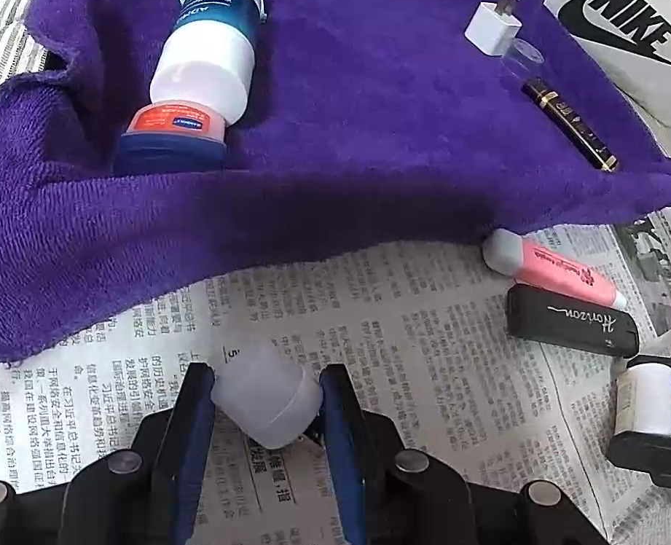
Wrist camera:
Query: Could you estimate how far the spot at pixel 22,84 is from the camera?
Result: 10.4 centimeters
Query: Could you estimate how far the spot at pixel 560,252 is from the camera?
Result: 20.1 centimeters
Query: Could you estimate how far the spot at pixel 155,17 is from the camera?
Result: 18.5 centimeters
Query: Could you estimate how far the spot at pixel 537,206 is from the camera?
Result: 17.3 centimeters
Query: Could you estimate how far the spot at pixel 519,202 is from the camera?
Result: 16.4 centimeters
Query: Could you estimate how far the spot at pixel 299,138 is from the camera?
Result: 17.4 centimeters
